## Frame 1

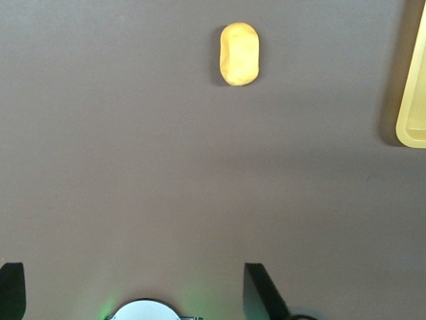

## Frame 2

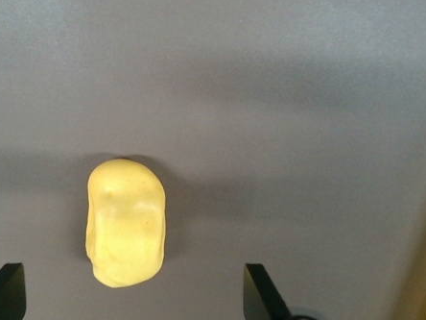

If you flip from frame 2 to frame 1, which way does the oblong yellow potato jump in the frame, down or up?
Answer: Up
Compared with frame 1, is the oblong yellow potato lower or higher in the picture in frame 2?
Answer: Lower
